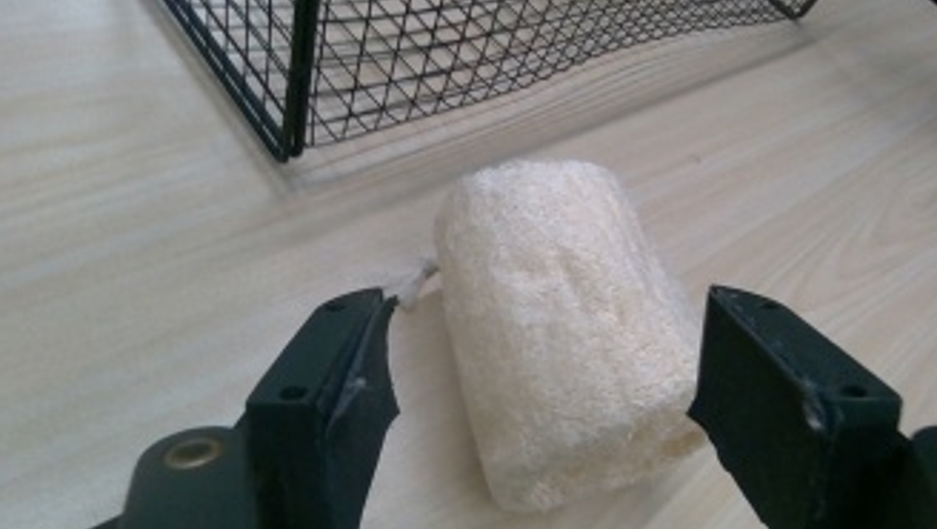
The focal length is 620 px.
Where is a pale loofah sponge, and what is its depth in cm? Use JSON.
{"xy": [572, 315], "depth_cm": 13.9}
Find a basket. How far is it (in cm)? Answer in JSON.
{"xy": [352, 44], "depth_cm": 24.8}
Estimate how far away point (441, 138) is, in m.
0.24
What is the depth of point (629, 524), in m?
0.18
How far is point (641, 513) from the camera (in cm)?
17.9
